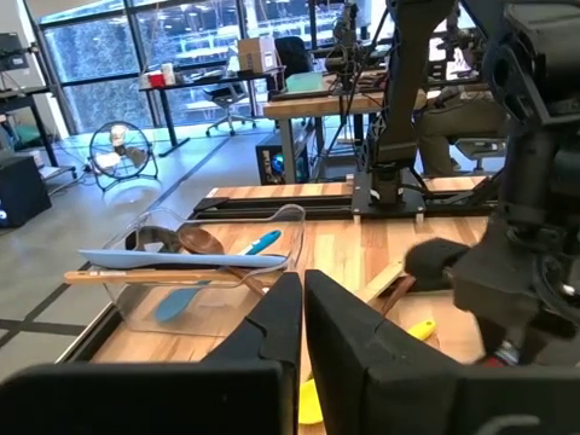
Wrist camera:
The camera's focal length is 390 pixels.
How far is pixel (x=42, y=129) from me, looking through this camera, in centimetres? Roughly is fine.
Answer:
384 centimetres.
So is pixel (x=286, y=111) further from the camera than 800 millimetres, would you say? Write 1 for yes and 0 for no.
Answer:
1
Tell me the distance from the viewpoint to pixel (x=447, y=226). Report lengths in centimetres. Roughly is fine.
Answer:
66 centimetres.
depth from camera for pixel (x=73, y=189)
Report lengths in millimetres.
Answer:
3868 millimetres.
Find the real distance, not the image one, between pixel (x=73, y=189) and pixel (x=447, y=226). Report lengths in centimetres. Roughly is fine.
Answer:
407 centimetres.
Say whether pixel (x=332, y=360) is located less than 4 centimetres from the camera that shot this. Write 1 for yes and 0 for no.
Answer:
0
